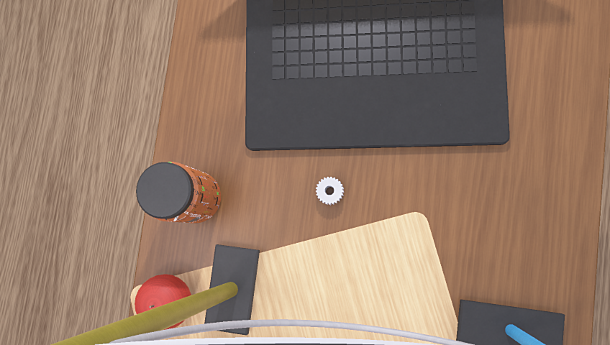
- the jar near (178,193) depth estimate: 58cm.
- the gear near (328,184) camera depth: 67cm.
- the laptop near (375,74) depth from viewpoint: 68cm.
